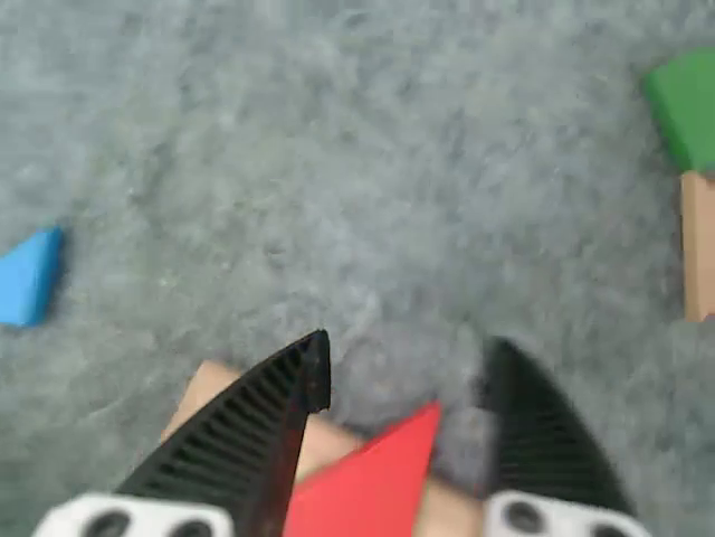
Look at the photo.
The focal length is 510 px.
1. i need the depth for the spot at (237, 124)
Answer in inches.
From the viewpoint of this photo, the spot at (237, 124) is 6.9 in away.
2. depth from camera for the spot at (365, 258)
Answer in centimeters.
Along the camera's viewing axis, the spot at (365, 258) is 17.4 cm out.
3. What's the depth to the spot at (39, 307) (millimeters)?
From where the picture was taken, the spot at (39, 307) is about 173 mm away.
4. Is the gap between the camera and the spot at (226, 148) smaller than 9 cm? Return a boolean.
false
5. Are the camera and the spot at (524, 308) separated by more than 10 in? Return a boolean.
false
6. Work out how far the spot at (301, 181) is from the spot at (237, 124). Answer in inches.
The 3D distance between the spot at (301, 181) and the spot at (237, 124) comes to 1.2 in.
